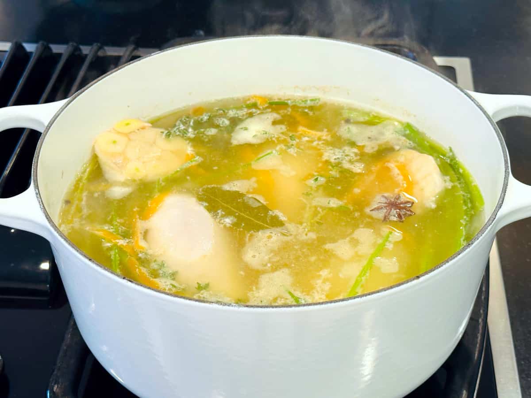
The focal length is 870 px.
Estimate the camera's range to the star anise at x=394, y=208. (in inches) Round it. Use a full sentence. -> In camera coordinates, the star anise at x=394, y=208 has a depth of 22 in.
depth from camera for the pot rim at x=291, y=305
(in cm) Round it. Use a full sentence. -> From the viewpoint of this photo, the pot rim at x=291, y=305 is 40 cm away.
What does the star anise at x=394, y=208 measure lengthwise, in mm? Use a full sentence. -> Lengthwise, the star anise at x=394, y=208 comes in at around 27 mm.
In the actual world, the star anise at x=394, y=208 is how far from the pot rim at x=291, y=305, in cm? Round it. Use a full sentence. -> The star anise at x=394, y=208 and the pot rim at x=291, y=305 sit about 19 cm from each other.
